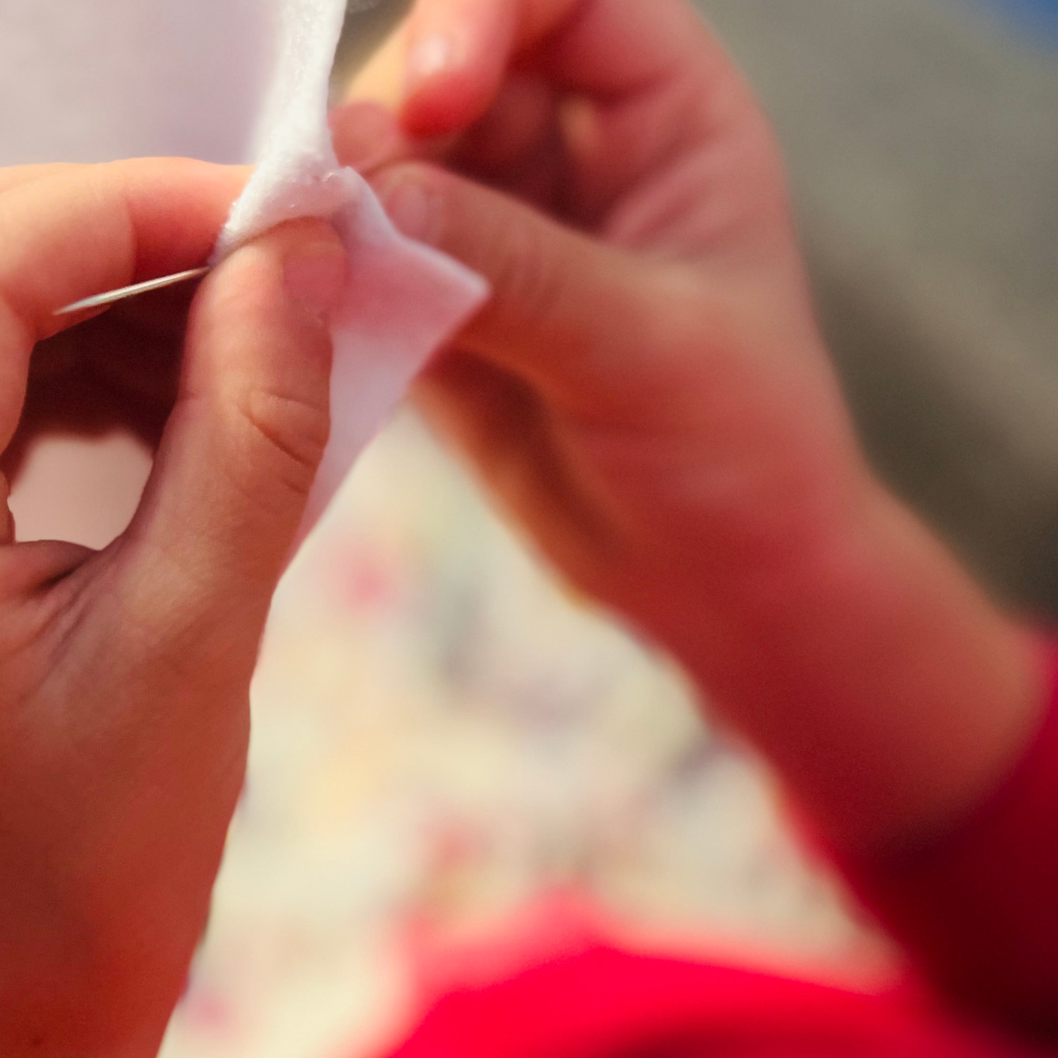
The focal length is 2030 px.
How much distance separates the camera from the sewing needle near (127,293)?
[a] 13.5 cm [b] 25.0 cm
[b]
